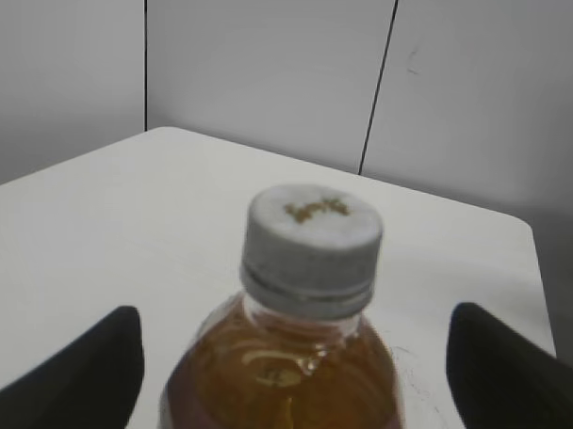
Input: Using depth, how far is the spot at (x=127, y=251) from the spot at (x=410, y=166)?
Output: 41.0 centimeters
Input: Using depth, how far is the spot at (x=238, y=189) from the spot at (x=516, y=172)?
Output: 36.5 centimeters
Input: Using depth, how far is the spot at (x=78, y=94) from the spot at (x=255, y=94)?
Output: 26.5 centimeters
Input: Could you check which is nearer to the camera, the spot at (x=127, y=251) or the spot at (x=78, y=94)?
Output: the spot at (x=127, y=251)
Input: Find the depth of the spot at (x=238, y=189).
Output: 59.8 centimeters
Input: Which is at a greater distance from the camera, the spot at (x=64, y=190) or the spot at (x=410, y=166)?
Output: the spot at (x=410, y=166)
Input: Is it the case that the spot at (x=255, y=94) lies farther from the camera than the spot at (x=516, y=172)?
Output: yes
